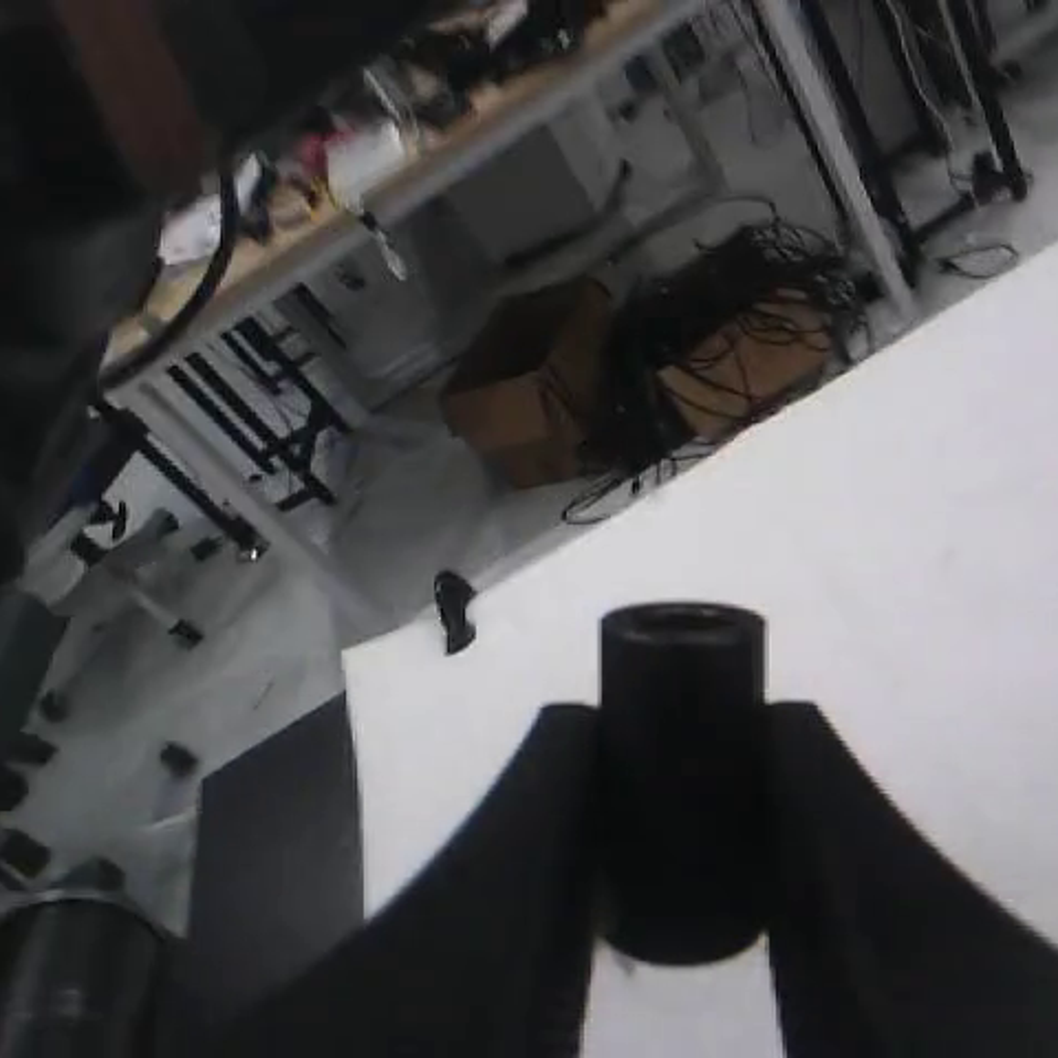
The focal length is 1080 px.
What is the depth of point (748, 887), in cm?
10.6
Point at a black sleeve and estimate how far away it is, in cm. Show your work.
Position in the image: (682, 664)
Edges: (678, 602), (687, 963)
Size in pixels = sqrt((687 - 678)^2 + (963 - 602)^2) = 361 px
True size: about 3.4 cm
Distance from the camera = focal length * true size / size in pixels = 1080 * 3.4 / 361 = 10.2 cm
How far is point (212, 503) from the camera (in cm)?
261.2
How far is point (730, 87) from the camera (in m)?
3.192
